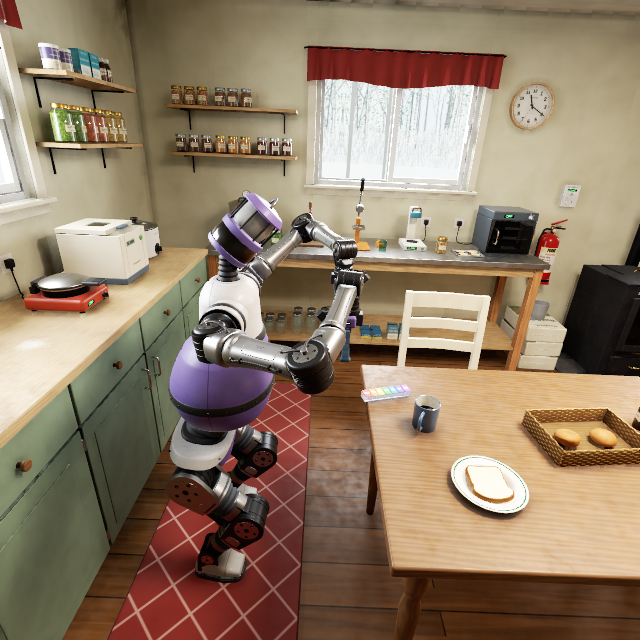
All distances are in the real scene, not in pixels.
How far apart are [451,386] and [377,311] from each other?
2.019 meters

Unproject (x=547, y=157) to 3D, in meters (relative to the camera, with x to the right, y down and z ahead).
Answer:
(1.725, -1.232, 2.993)

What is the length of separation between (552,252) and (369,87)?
14569 millimetres

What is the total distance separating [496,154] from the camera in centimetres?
299.0

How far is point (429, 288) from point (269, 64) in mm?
2113

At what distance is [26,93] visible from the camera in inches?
71.36

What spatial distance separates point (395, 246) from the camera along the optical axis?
302.1 centimetres

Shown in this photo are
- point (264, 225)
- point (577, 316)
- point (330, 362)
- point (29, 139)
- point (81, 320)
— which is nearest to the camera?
point (330, 362)

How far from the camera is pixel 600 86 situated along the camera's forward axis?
279.9 centimetres

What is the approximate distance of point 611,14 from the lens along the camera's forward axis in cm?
262.9

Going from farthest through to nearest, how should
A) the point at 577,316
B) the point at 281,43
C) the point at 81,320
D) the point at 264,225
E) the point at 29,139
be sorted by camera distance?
1. the point at 577,316
2. the point at 281,43
3. the point at 29,139
4. the point at 81,320
5. the point at 264,225

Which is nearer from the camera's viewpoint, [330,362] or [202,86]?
[330,362]

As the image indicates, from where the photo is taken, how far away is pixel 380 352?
334.7 centimetres

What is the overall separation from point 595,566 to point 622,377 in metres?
1.051

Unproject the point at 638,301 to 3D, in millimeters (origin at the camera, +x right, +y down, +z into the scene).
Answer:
(2199, -128, 2726)

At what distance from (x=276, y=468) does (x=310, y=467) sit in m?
0.183

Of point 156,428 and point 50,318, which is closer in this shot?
point 50,318

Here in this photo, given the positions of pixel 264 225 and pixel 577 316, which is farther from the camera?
pixel 577 316

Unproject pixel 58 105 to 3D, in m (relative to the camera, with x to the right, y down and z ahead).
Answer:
(-1.210, -0.993, 1.827)

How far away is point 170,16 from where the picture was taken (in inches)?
105.08

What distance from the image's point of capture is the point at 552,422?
4.431 feet

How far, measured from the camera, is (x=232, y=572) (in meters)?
1.546

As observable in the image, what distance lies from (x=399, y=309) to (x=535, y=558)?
2.704 metres
